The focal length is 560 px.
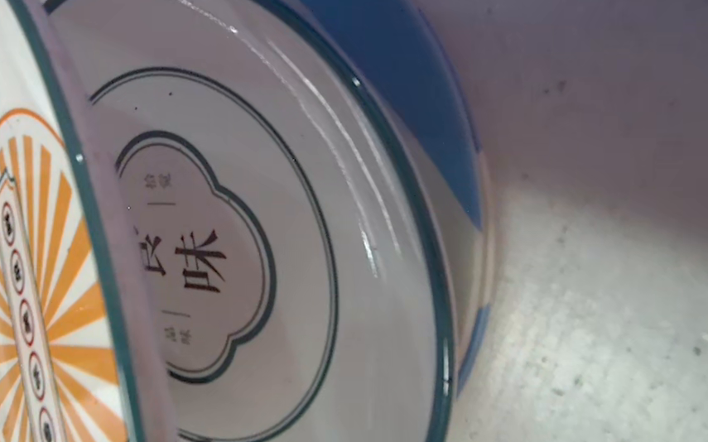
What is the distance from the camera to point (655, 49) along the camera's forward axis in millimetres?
145

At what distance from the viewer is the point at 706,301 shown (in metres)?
0.16

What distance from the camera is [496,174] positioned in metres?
0.16

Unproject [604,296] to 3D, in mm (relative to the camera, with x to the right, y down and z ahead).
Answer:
(56, 16, 163)

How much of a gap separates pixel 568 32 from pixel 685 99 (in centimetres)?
2.6

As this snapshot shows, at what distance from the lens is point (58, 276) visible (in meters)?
0.13

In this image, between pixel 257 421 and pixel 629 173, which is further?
pixel 257 421

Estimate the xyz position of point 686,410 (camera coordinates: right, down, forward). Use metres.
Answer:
(0.071, 0.039, 0.164)

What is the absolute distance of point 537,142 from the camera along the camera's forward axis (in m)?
0.16

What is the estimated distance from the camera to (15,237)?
138mm

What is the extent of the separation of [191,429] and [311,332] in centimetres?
7.4

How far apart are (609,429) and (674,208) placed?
55mm

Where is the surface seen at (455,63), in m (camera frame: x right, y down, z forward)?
(0.024, -0.040, 0.159)

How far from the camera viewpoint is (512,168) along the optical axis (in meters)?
0.16

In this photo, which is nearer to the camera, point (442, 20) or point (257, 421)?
point (442, 20)

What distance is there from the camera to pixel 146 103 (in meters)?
0.19

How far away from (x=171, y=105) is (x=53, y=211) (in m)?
0.07

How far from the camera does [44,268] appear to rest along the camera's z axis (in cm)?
13.0

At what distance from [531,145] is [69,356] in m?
0.13

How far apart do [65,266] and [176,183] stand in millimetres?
72
